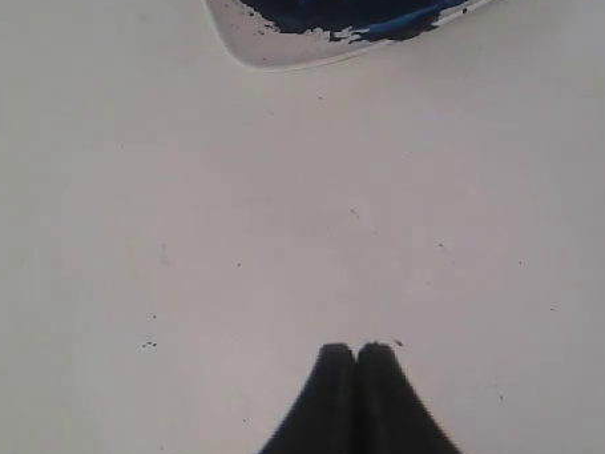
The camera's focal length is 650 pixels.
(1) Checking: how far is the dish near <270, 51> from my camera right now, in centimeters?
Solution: 39.4 cm.
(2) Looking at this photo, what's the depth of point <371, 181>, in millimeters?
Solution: 380 mm.
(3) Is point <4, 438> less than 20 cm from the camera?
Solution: No.
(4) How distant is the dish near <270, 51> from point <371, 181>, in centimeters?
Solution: 10.0 cm.
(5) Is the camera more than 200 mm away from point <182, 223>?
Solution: Yes.
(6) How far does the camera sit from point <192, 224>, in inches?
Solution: 16.0 in.
